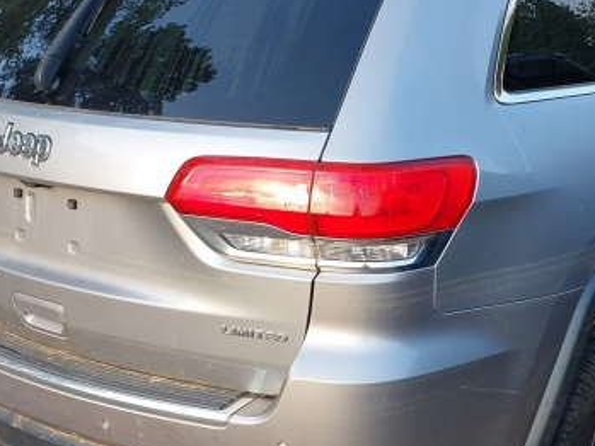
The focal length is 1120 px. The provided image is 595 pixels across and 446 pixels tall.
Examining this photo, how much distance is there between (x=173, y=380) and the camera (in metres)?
2.55

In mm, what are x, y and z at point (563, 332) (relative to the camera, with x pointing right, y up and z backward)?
(627, -260, -2605)

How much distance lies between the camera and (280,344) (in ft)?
7.70

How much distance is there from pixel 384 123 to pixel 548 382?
0.76 m

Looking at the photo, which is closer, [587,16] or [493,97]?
[493,97]

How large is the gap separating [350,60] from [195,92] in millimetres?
370

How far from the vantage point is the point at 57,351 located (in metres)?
2.78

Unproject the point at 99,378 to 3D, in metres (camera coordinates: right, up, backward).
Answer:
(-0.45, -0.36, -2.64)

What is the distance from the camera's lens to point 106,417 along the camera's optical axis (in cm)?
259

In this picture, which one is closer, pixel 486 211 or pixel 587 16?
pixel 486 211

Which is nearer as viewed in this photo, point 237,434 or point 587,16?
point 237,434

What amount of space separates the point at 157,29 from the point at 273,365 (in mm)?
884

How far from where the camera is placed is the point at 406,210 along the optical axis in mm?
2284

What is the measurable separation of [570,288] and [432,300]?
1.51ft

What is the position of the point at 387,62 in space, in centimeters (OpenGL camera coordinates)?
(19, 34, -238)

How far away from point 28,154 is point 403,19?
94 cm

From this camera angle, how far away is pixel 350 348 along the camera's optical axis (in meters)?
2.29

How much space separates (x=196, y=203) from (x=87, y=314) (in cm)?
45

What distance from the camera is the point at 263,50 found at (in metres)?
2.51

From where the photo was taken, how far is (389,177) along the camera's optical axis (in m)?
2.27

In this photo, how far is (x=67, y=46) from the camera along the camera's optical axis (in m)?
2.82
